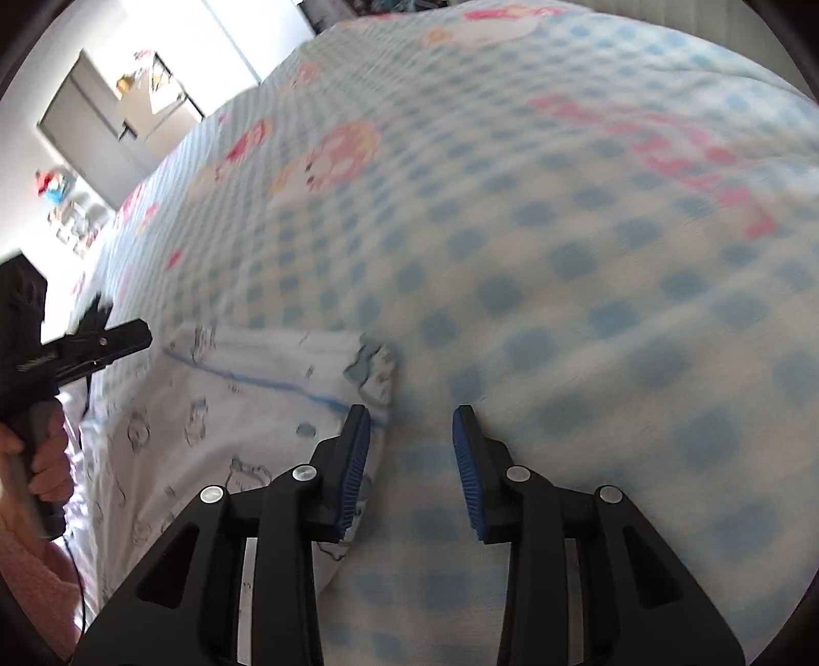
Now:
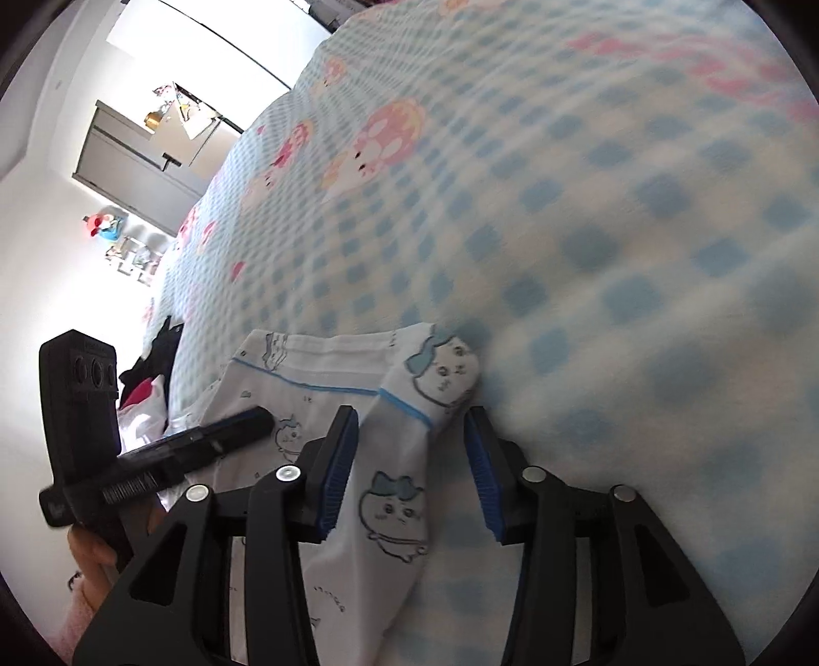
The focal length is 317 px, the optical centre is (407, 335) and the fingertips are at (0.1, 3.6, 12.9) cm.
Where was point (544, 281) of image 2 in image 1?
[460, 313]
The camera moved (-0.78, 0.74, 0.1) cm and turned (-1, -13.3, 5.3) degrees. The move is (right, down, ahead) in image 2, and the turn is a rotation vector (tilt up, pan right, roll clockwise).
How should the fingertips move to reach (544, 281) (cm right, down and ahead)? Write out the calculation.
In image 1: (460, 313)
Lens distortion: too large to triangulate
Depth ≈ 11.9 cm
Right of the camera ≈ 5.6 cm
Down from the camera ≈ -2.2 cm
Offset = (right, down, depth) - fingertips = (5.6, -2.2, 11.9) - (0.1, 3.6, 12.9) = (5.5, -5.8, -1.0) cm
Between the fingers? no
